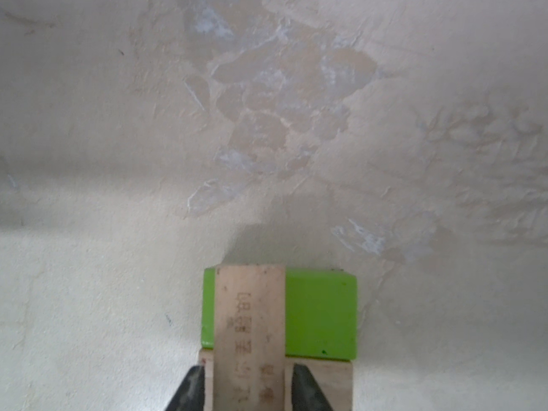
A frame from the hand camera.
If a vertical line is drawn on the image halfway between the tan plank seen at (249, 351) and the tan block seen at (339, 385), is the tan plank seen at (249, 351) to its left or right? -> Left
To shrink the gap between the tan block seen at (339, 385) and the tan plank seen at (249, 351), which way in the picture should the tan block seen at (339, 385) be slid, right or left? -> Left
